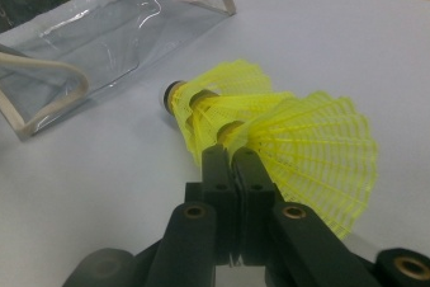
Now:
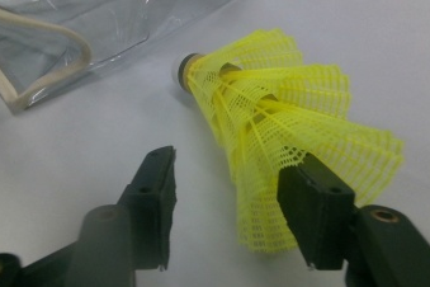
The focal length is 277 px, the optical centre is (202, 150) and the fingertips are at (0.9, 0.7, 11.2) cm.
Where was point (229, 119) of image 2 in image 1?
[201, 143]
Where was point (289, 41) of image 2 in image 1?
[255, 67]
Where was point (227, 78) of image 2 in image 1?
[204, 104]
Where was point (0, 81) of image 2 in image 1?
[10, 112]
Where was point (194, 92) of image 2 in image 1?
[177, 117]
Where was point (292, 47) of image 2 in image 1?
[259, 72]
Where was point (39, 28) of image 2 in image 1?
[41, 66]
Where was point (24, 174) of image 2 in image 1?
[31, 194]
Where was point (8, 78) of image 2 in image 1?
[16, 108]
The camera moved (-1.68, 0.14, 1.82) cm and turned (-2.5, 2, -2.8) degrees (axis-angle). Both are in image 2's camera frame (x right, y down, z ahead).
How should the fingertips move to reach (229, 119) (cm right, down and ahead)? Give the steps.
Match in image 1: (201, 143)
Lens distortion: small
Without the rotation = (201, 143) rotated by (2.5, -2, 2.8) degrees = (192, 131)
Disparity in x = 192 - 229 = -37 px
Pixels from centre = 192 - 202 = -10 px
Depth = (focal length * move right - pixels from centre * move ahead) / disparity = (277 * (-1.68) - (-10) * 1.82) / (-37) = (-465.36 - (-18.2)) / (-37) = -447.16 / (-37) = 12.1 cm
Right of the camera = (x - centre x) * depth / focal length = (229 - 202) * 12.1 / 277 = 1.2 cm
Down from the camera = (y - centre y) * depth / focal length = (119 - 150) * 12.1 / 277 = -1.4 cm
Offset = (right, down, depth) - fingertips = (1.2, -1.4, 12.1) - (0.9, 0.7, 11.2) = (0.3, -2.1, 0.9) cm
Would closing now pinch that exact spot? maybe
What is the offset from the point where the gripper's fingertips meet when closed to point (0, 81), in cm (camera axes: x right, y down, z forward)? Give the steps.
Match in image 1: (10, 112)
Lens distortion: small
Without the rotation = (10, 112) rotated by (2.5, -2, 2.8) degrees = (-4, 89)
Disparity in y = 89 - 81 = 8 px, too small to triangulate
Depth: about 21.5 cm
Right of the camera: about -15.9 cm
Down from the camera: about -5.4 cm
Offset = (right, down, depth) - fingertips = (-15.9, -5.4, 21.5) - (0.9, 0.7, 11.2) = (-16.8, -6.1, 10.3) cm
Would closing now pinch that exact spot? no
